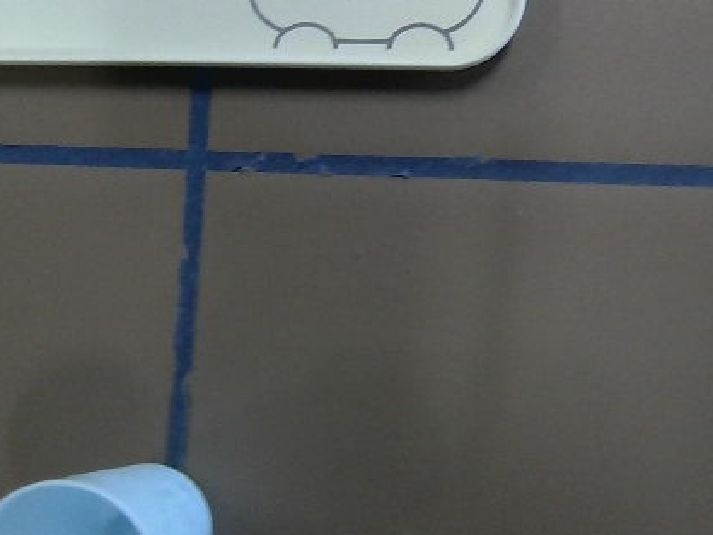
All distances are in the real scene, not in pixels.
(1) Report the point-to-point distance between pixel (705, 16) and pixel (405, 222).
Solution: 16.5 centimeters
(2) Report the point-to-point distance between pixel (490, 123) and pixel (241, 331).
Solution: 15.1 centimeters
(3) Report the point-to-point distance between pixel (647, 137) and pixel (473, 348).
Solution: 12.3 centimeters
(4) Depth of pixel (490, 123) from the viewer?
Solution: 35.8 centimeters
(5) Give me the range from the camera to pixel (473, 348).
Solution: 35.6 centimeters
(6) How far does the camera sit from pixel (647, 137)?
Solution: 34.7 centimeters
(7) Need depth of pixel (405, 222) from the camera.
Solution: 36.3 centimeters
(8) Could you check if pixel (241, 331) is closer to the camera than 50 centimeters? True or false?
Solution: True
